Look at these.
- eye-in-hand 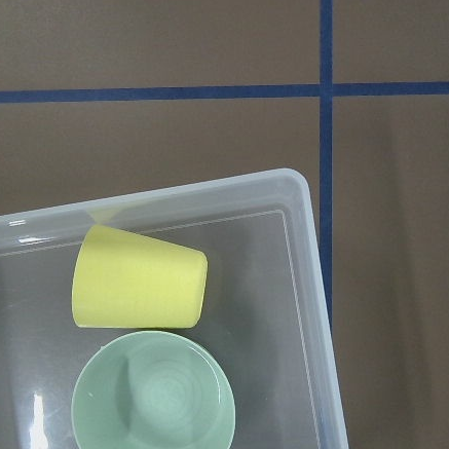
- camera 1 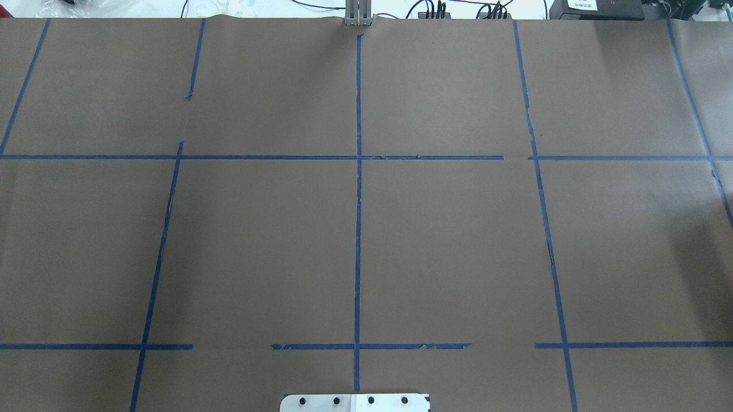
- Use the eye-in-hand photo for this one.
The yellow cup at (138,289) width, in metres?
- Approximately 0.091m.
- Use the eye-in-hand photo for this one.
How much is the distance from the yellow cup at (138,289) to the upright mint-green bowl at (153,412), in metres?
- Approximately 0.117m.
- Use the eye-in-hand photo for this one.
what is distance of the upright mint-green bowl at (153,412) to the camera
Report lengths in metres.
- Approximately 0.385m.
